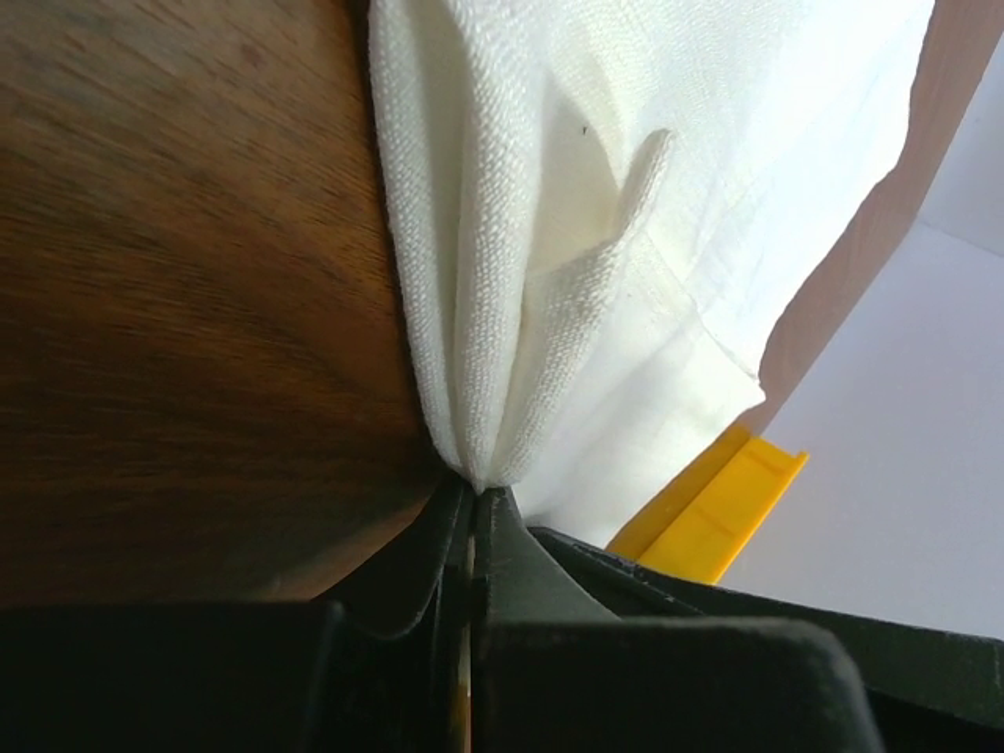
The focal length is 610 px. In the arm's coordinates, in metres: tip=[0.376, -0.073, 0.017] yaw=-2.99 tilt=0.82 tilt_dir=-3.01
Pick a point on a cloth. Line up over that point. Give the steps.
Cloth: at (622, 179)
Going straight down, the gripper lands at: (465, 471)
Error right in the image ≈ 0.040 m
Error up in the image ≈ 0.065 m
Image right, in the arm's axes = (cos(yaw), sin(yaw)) = (cos(-2.99), sin(-2.99)) = (-0.989, -0.151)
Image up, in the arm's axes = (-sin(yaw), cos(yaw)) = (0.151, -0.989)
Move = error right × image right + error up × image up = 0.040 × (-0.989, -0.151) + 0.065 × (0.151, -0.989) = (-0.030, -0.070) m
New position = tip + move = (0.376, -0.073) + (-0.030, -0.070) = (0.346, -0.143) m
Distance to move = √((-0.030)² + (-0.070)²) = 0.076 m
Lined up before moving (within 0.02 m)? 0.076 ≥ 0.02, so no
